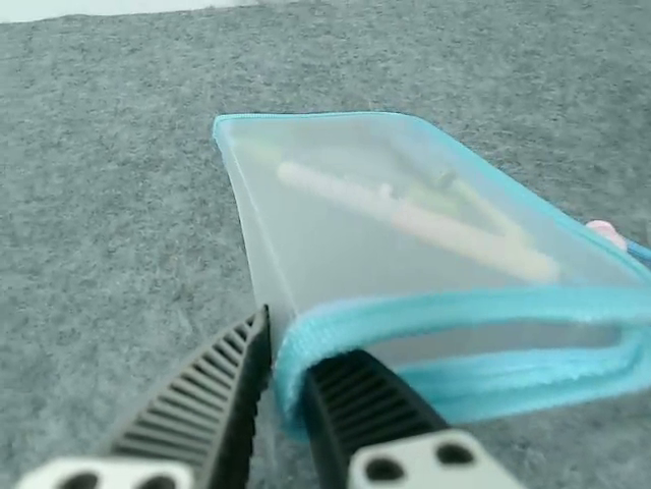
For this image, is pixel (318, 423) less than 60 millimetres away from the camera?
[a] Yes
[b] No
b
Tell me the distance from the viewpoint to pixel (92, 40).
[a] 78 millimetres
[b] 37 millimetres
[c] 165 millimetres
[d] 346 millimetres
d
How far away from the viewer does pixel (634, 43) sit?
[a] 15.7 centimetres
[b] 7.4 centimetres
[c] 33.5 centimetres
c
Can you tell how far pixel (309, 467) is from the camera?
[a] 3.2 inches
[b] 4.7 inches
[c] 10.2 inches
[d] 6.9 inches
d
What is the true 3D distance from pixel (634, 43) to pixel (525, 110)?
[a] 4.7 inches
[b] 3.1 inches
a
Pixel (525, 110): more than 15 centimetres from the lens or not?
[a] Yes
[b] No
a
